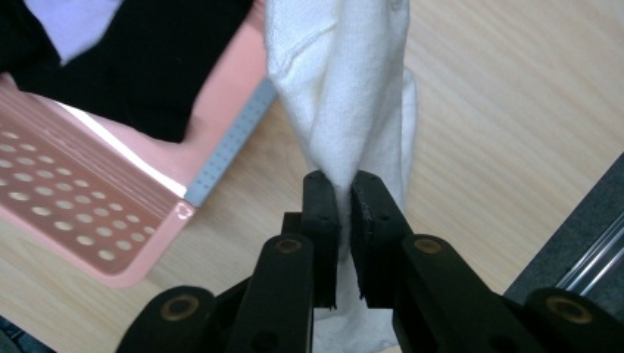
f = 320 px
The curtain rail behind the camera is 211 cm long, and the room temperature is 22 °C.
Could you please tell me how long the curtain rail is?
The curtain rail is 211 cm long.
Report the depth value at the basket at (x=89, y=214). Use millimetres. A rough figure will do.
206
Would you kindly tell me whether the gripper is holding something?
Yes, the gripper is holding something between its fingers.
Give the depth of the surface at (x=164, y=174) relative to the camera. Use millimetres. A rough figure will do.
250
Looking at this photo, what's the depth of the surface at (x=268, y=103)? Use millimetres. A rough figure will do.
165
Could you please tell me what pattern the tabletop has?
Light wood grain
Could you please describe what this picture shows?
A black gripper is holding a white cloth above a light wooden surface, beside a pink basket with black and lavender fabric in it.
What is the depth value of the white cloth at (x=346, y=94)? Use millimetres. A rough figure will do.
91
